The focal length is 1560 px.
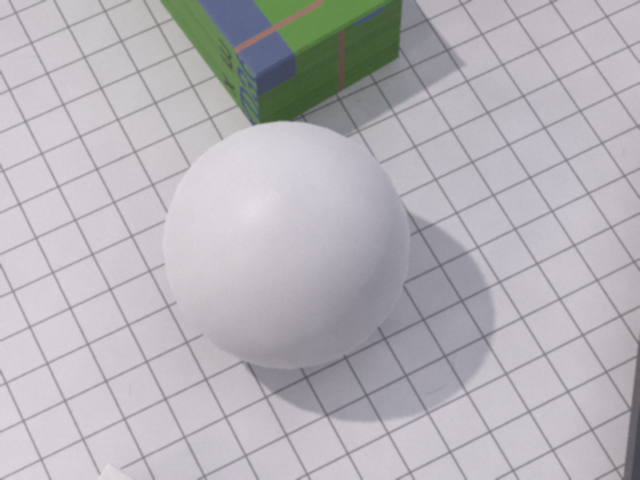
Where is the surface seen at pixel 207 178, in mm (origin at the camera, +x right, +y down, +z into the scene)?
(-29, -16, 401)

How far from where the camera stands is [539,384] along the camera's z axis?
439 mm

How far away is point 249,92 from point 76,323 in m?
0.084

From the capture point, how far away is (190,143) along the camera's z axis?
0.473 metres

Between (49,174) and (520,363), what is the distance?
0.151 meters

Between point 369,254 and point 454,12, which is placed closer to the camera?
point 369,254

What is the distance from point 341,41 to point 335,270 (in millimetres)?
91

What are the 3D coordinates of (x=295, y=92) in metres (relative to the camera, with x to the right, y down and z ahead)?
(-0.007, -0.044, 0.463)

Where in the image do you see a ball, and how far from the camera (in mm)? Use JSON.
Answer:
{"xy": [286, 245], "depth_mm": 388}

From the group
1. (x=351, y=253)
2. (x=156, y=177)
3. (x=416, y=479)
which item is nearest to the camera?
(x=351, y=253)

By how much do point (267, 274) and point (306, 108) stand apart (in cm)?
9.9

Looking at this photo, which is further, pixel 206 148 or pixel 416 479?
pixel 206 148

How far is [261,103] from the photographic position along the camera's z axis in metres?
0.456

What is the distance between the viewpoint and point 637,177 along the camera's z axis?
0.467 meters

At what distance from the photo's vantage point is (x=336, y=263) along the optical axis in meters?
0.391

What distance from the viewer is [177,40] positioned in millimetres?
489

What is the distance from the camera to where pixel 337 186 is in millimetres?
395

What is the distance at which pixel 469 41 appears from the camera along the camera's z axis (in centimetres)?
48.8
